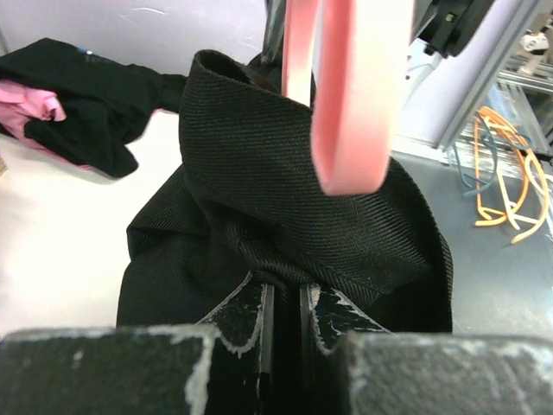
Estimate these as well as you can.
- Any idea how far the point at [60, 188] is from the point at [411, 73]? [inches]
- Looks like 22.8 inches.
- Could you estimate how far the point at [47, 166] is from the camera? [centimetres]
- That's 66.9 centimetres.
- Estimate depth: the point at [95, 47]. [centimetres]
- About 82.7 centimetres.
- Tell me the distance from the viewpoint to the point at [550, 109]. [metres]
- Maybe 1.097 metres.
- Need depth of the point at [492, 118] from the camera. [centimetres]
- Estimated at 92.3 centimetres.
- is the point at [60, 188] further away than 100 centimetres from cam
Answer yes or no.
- no
